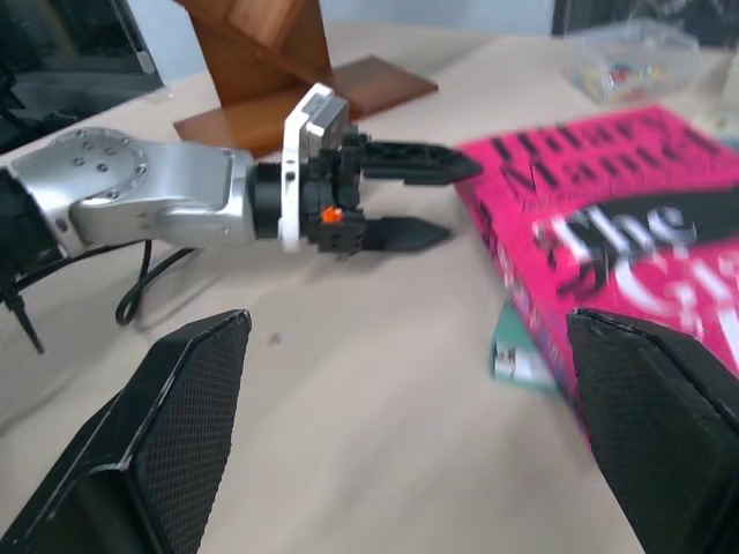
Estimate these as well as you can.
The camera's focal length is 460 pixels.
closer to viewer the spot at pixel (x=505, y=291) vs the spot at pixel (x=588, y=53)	spot at pixel (x=505, y=291)
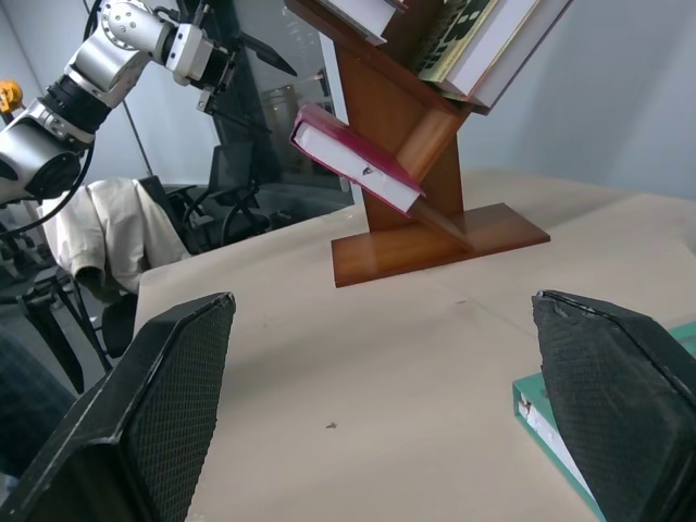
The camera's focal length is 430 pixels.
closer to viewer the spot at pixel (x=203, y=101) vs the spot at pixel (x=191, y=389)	spot at pixel (x=191, y=389)
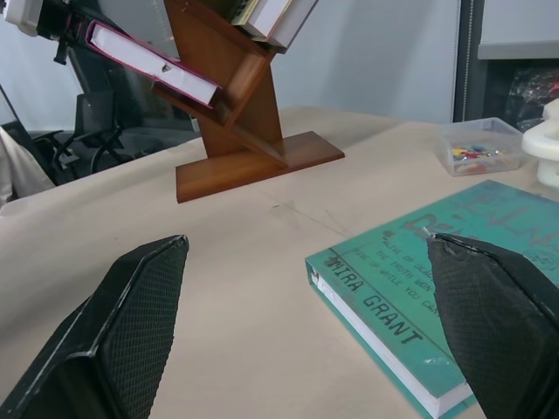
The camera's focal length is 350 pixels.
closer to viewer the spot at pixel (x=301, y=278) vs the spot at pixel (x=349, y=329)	spot at pixel (x=349, y=329)
